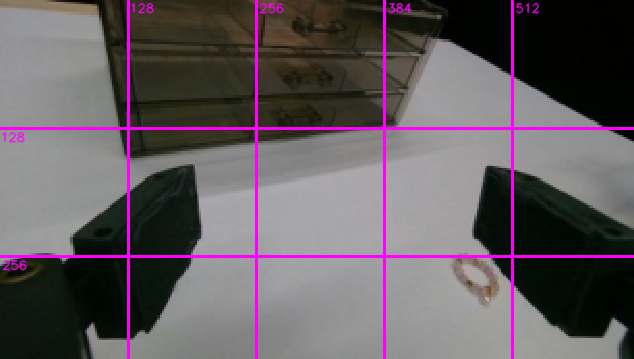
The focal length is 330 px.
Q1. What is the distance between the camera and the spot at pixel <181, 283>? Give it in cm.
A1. 14.8 cm

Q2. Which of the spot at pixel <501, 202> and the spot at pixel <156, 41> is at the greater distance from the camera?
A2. the spot at pixel <156, 41>

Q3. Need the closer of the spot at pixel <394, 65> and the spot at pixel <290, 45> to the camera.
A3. the spot at pixel <290, 45>

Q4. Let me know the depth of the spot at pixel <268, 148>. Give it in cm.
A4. 24.0 cm

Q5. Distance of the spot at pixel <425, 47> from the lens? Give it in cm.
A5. 26.6 cm

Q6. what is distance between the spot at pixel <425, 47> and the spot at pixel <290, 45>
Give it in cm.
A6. 12.5 cm

